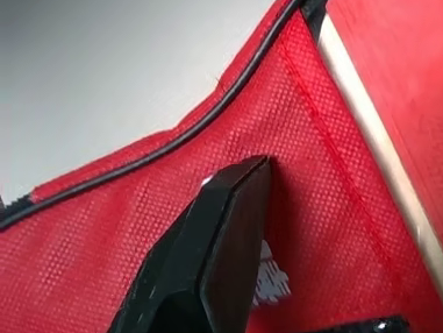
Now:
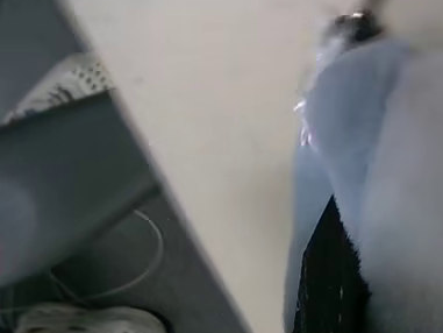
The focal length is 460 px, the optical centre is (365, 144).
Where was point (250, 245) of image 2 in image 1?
out of view
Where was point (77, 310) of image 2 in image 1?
out of view
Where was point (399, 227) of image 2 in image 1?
out of view
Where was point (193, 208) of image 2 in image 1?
out of view
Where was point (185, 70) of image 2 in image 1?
out of view
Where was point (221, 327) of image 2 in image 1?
out of view
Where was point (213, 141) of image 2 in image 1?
out of view
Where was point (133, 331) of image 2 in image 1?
out of view
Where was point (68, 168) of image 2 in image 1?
out of view
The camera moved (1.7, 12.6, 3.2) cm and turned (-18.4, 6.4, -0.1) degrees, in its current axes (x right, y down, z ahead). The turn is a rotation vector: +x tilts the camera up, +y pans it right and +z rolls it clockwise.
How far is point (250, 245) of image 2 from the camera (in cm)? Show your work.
In image 1: out of view, so can't triangulate
Estimated depth ≈ 13.5 cm
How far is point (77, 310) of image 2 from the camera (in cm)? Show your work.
In image 1: out of view, so can't triangulate
Estimated depth ≈ 106.1 cm
